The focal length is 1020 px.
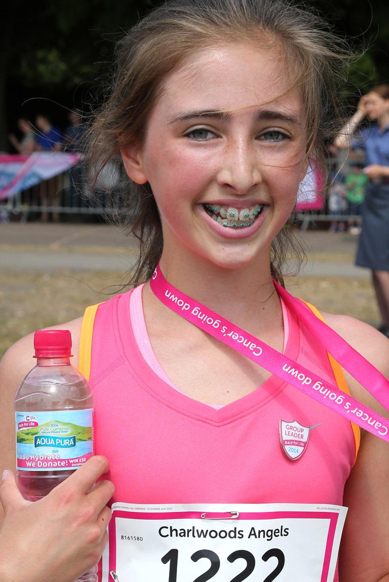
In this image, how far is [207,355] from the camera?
178 centimetres

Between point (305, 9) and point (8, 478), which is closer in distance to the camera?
point (8, 478)

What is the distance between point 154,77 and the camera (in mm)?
1786

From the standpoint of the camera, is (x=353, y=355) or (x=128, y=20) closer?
(x=353, y=355)

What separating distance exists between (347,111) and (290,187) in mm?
552

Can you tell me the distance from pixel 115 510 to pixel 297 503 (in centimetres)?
29

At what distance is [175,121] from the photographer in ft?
5.62

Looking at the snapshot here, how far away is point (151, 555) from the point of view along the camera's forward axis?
1.63m

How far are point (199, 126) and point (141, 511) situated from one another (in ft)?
2.07

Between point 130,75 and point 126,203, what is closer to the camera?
point 130,75

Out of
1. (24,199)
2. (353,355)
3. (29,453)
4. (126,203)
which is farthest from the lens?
(24,199)

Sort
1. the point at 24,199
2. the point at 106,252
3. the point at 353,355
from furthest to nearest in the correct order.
the point at 24,199, the point at 106,252, the point at 353,355

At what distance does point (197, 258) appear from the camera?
181 centimetres

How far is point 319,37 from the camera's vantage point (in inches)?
76.8

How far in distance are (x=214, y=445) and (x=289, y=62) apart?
2.22 feet

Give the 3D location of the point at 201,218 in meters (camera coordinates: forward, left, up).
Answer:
(1.70, -0.01, 0.12)

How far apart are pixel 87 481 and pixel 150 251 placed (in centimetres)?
75

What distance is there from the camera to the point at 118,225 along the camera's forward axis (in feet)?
8.18

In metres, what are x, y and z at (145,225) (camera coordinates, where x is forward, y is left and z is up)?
(2.13, 0.10, 0.14)

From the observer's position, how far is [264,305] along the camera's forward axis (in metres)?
1.87

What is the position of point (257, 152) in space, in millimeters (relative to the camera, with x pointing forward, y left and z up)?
(1686, -103, 228)

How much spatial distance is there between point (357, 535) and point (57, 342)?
2.13ft

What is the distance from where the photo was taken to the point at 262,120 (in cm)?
169
